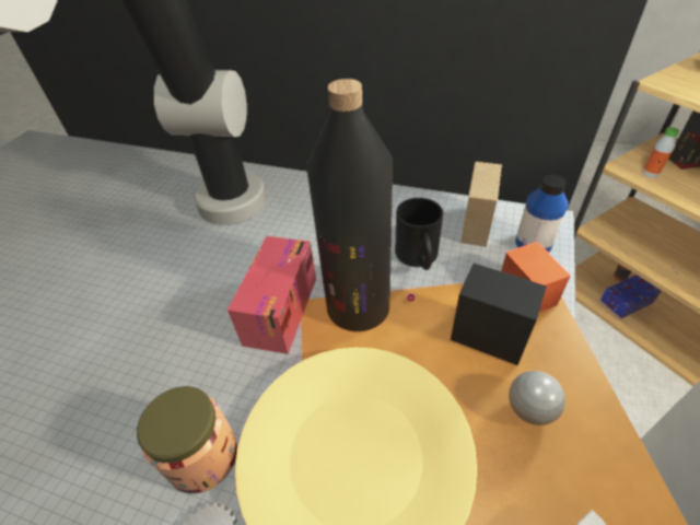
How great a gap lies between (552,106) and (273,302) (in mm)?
547

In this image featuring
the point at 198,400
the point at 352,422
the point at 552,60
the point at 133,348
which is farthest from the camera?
the point at 552,60

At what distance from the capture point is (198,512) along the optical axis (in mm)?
437

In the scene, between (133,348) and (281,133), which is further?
(281,133)

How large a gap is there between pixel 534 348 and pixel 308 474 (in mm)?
310

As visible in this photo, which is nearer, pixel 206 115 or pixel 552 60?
pixel 206 115

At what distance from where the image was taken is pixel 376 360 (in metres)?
0.53

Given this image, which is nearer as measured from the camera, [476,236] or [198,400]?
[198,400]

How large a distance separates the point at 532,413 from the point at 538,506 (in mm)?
86

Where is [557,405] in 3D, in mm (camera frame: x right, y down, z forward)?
(212, 146, 454)

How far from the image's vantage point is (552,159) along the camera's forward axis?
778mm

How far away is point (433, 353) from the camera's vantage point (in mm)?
557

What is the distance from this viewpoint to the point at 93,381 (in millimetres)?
556

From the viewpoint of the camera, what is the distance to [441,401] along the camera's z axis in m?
0.49

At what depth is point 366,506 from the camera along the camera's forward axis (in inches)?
17.17

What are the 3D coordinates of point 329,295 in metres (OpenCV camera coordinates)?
(-0.025, 0.042, 0.558)

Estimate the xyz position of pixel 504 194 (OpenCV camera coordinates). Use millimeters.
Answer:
(299, -132, 857)

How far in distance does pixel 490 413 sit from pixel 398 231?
10.62 inches

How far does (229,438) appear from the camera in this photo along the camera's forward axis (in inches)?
17.83

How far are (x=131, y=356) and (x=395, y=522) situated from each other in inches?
15.11

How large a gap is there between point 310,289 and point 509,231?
331 mm

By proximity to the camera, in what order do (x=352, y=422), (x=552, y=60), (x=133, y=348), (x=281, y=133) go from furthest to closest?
(x=281, y=133) → (x=552, y=60) → (x=133, y=348) → (x=352, y=422)

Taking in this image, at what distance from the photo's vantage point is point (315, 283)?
650mm
